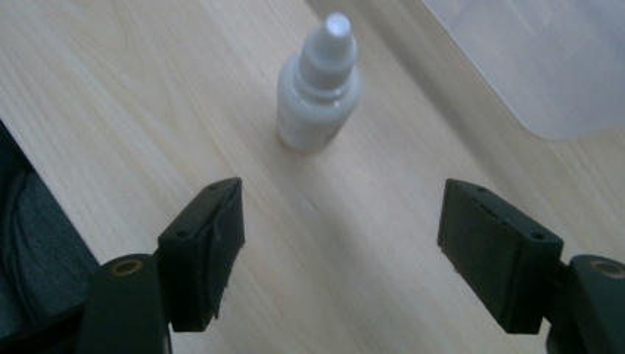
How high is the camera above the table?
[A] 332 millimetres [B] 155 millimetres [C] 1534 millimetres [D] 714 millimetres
B
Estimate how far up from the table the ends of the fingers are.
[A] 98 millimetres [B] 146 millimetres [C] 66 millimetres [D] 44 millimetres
D
